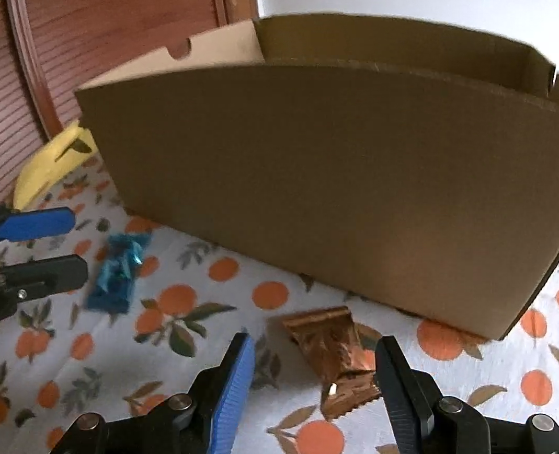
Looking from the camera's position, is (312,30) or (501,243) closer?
(501,243)

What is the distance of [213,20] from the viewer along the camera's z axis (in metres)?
0.95

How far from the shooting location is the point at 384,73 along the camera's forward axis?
8.6 centimetres

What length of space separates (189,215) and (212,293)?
0.06 m

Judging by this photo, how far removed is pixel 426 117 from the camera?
0.288 feet

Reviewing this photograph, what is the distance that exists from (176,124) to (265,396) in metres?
0.14

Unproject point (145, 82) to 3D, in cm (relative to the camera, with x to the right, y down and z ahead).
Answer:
(-6.9, -7.4, 14.2)

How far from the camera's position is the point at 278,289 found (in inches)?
7.27

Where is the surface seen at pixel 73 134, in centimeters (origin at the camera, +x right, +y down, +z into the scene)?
(-45.3, -21.2, 58.2)

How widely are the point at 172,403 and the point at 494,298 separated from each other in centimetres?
13.2

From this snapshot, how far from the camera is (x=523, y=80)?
0.20 meters

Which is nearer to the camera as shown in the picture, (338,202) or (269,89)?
(269,89)

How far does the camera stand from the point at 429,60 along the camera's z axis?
0.833 feet

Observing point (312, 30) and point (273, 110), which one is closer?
point (273, 110)

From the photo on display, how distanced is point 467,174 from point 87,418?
136mm

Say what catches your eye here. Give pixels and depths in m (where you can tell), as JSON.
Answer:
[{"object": "copper-brown snack packet", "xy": [338, 361], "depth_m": 0.133}, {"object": "wooden door", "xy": [87, 18]}]

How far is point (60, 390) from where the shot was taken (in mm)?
146

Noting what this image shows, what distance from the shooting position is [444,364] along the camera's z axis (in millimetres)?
132
